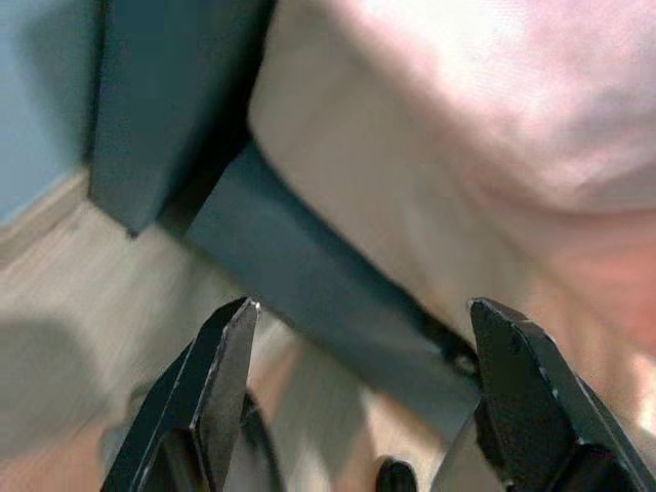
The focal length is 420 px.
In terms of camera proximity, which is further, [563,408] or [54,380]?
[54,380]

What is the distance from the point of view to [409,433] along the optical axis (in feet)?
2.12

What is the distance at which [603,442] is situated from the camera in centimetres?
6.5

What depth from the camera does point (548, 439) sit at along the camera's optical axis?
2.87 inches

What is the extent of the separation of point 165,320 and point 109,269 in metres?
0.10

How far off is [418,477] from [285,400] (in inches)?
9.51

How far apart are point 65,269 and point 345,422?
16.95 inches

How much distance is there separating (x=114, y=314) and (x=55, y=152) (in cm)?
20.5

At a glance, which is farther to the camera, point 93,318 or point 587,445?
point 93,318

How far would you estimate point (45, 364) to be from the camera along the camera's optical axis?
1.555ft

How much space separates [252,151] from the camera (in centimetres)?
40.7

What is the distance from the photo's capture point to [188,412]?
0.230 feet

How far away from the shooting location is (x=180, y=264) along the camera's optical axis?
581 mm

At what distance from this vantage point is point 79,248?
1.739ft

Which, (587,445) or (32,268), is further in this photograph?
(32,268)

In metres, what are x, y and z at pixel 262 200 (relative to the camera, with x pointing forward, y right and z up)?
(0.409, -0.067, 0.042)

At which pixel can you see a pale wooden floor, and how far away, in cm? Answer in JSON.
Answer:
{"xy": [73, 296], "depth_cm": 50.7}

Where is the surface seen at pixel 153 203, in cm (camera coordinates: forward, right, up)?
(49.8, -21.3, 4.7)
